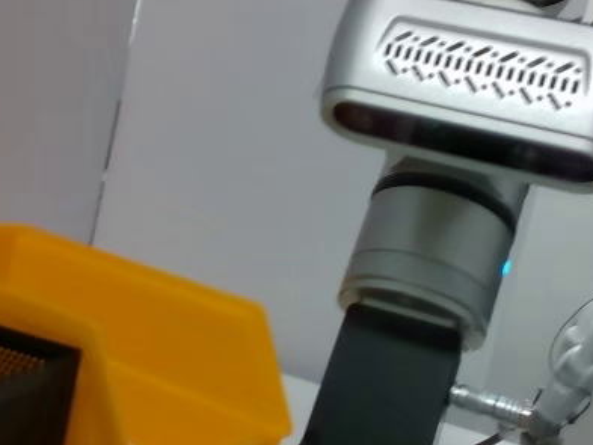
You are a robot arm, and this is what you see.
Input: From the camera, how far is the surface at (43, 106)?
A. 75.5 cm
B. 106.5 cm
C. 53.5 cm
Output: A.
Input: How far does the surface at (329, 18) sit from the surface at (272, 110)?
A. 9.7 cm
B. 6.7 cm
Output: A.
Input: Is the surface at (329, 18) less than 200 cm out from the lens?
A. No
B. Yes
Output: B.
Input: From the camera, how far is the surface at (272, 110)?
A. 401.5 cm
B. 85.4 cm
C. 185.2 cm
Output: B.
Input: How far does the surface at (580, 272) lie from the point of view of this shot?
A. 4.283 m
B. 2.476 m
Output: B.
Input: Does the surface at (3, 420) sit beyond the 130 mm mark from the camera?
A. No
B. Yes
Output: B.
